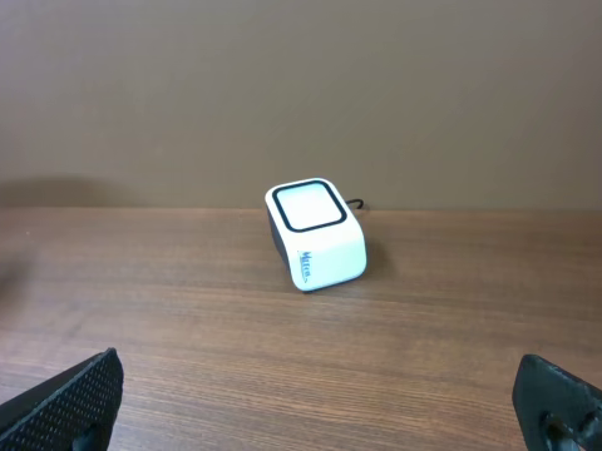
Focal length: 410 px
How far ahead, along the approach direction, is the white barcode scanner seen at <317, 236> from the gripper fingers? 0.325 meters
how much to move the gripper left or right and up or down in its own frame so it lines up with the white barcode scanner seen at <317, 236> 0.003 meters to the left, 0.124 meters down
